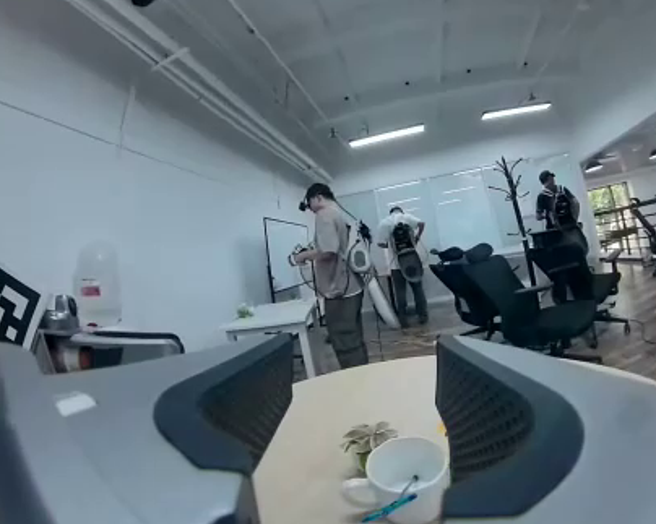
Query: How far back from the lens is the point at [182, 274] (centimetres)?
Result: 216.2cm
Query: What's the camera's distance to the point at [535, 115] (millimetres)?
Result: 3333mm
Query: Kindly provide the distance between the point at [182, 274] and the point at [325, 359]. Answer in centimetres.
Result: 181.7cm
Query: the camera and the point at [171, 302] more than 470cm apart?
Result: nope
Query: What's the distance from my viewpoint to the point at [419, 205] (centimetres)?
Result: 438.2cm
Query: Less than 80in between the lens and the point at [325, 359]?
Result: nope
